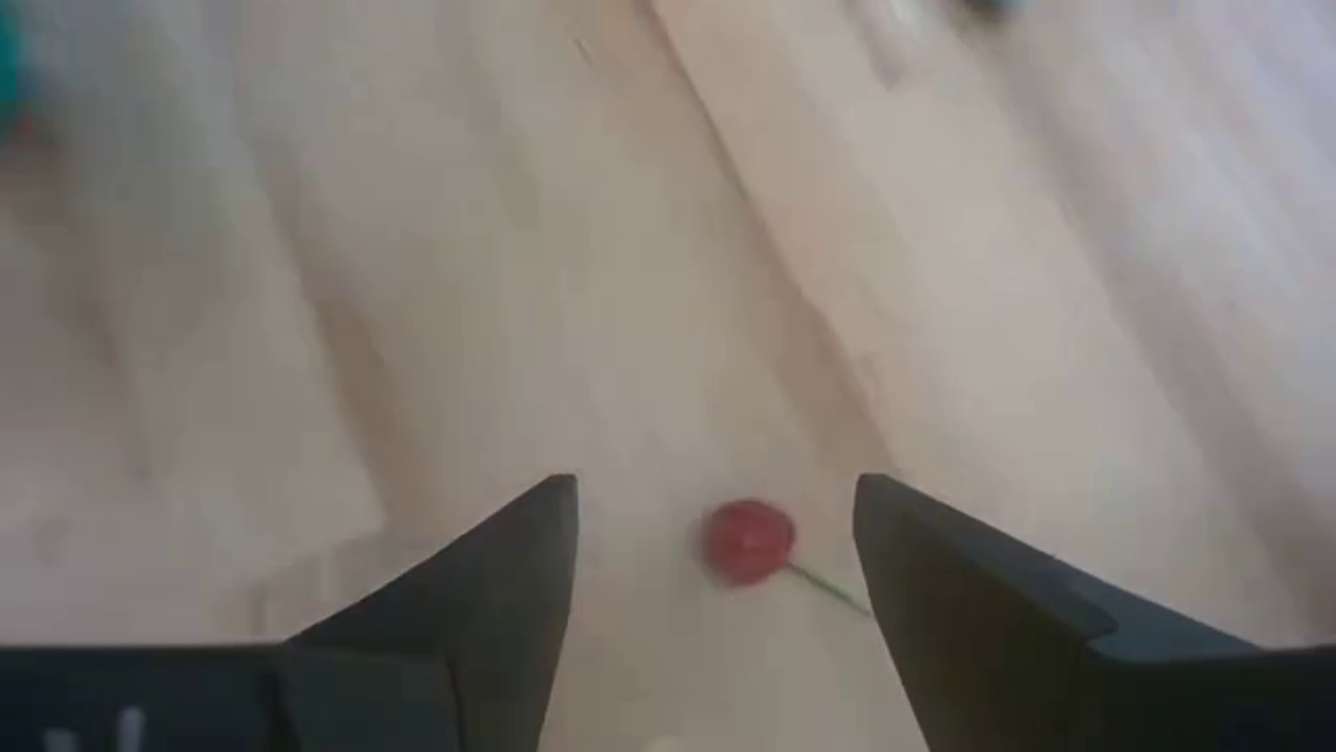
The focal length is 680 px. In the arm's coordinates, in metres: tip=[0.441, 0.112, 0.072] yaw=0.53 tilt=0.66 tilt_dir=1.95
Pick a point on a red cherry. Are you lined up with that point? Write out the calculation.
Red cherry: at (746, 542)
Where the gripper would land, going straight down: (666, 530)
Offset right in the picture: about 0.020 m
Offset up in the picture: about -0.004 m
Picture right, in the arm's axes = (cos(yaw), sin(yaw)) = (cos(0.53), sin(0.53)) = (0.863, 0.506)
Picture up, in the arm's axes = (-sin(yaw), cos(yaw)) = (-0.506, 0.863)
Move = offset right * picture right + offset up * picture up = 0.020 * (0.863, 0.506) + (-0.004) * (-0.506, 0.863) = (0.019, 0.007) m
New position = tip + move = (0.441, 0.112) + (0.019, 0.007) = (0.460, 0.119) m
Length of the move = sqrt(0.019^2 + 0.007^2) = 0.02025 m
Lined up (within 0.02 m)? 0.02025 >= 0.02, so no
